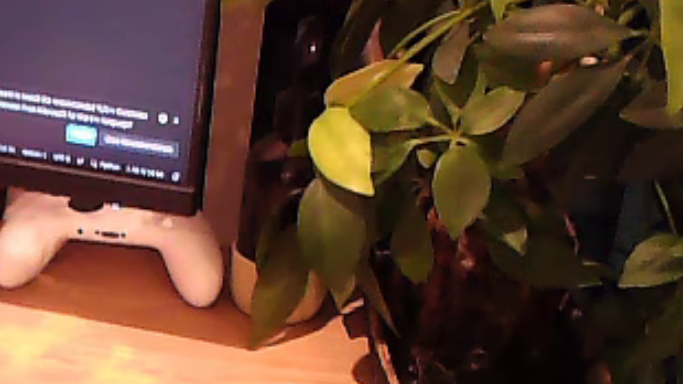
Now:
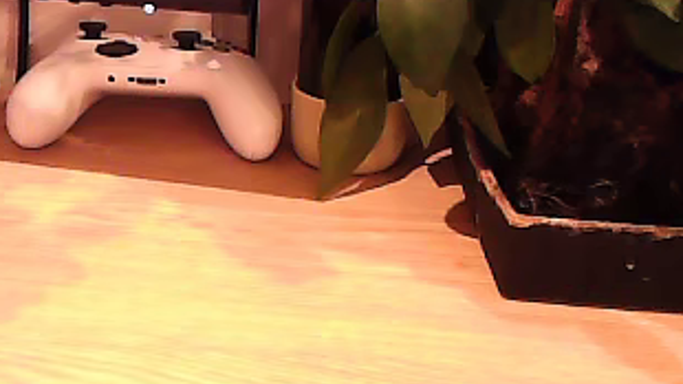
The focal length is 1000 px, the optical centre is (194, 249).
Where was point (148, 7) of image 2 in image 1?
[115, 206]
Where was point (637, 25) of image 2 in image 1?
[495, 251]
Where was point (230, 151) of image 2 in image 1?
[178, 297]
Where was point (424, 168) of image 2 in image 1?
[339, 319]
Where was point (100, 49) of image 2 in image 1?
[71, 204]
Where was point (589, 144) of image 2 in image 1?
[467, 322]
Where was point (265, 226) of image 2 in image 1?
[204, 374]
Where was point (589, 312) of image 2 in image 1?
out of view
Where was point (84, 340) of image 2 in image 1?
out of view
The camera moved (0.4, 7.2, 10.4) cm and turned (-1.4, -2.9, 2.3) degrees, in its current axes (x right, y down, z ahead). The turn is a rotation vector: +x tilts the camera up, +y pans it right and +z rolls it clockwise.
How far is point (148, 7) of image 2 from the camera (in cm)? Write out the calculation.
In image 1: (115, 206)
Lens distortion: small
Corrected for the turn = (115, 206) rotated by (1.4, 2.9, -2.3) degrees = (164, 184)
Disparity in y = 184 - 7 = 177 px
Pixels from centre = 184 - 249 = -65 px
Depth = (focal length × move down - pixels from centre × move ahead) / disparity = (1000 × 7.2 - (-65) × 10.4) / 177 = (7200 - (-676)) / 177 = 7876 / 177 = 44.5 cm
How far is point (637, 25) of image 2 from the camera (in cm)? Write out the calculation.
In image 1: (495, 251)
Lens distortion: small
Corrected for the turn = (495, 251) rotated by (1.4, 2.9, -2.3) degrees = (551, 213)
Disparity in y = 213 - 25 = 188 px
Pixels from centre = 213 - 249 = -36 px
Depth = (focal length × move down - pixels from centre × move ahead) / disparity = (1000 × 7.2 - (-36) × 10.4) / 188 = (7200 - (-374.4)) / 188 = 7574.4 / 188 = 40.3 cm
